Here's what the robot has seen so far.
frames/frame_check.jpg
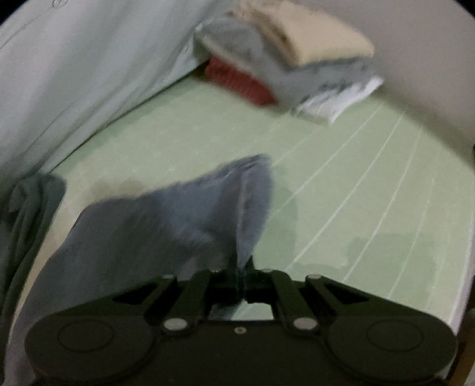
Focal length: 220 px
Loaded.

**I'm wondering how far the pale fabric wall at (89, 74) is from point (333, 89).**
The distance is about 15.6 inches.

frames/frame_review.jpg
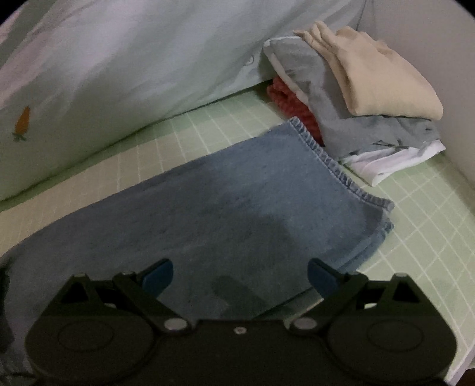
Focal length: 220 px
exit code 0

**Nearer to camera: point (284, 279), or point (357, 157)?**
Point (284, 279) is closest.

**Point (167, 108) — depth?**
Somewhere near 15.1 inches.

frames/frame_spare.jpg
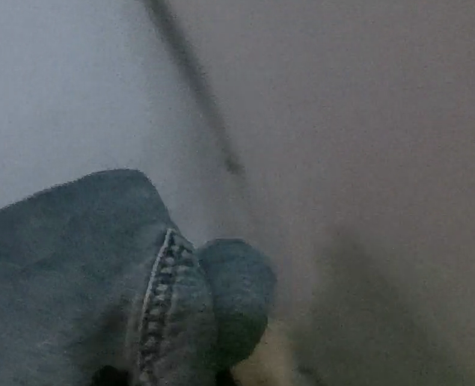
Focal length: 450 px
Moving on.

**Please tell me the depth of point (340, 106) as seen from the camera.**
It's about 9.7 inches away.

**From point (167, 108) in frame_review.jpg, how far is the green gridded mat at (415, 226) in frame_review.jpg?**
That's roughly 18.1 inches.

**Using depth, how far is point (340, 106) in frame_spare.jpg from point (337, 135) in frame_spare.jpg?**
approx 0.8 inches

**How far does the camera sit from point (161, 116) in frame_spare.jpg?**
Maybe 14.1 inches.

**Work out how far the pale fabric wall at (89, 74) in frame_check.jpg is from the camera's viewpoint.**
The pale fabric wall at (89, 74) in frame_check.jpg sits about 9.7 inches away.

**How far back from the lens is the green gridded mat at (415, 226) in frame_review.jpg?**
Maybe 8.9 inches.

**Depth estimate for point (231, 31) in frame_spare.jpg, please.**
11.5 inches, roughly.

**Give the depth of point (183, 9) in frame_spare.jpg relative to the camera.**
12.5 inches, roughly.

